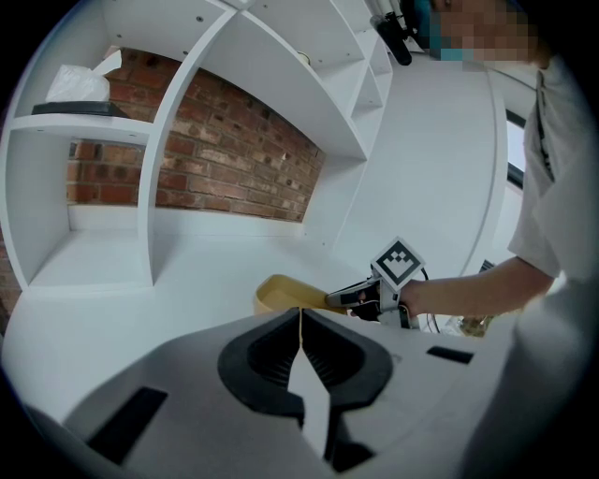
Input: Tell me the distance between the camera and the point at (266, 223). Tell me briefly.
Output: That's 24.6 inches.
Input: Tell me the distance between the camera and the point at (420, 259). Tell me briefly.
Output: That's 7.0 inches.
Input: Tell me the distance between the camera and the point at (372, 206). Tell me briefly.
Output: That's 24.6 inches.
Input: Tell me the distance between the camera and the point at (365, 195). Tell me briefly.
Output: That's 24.8 inches.
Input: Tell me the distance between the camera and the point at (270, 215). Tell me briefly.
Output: That's 29.7 inches.
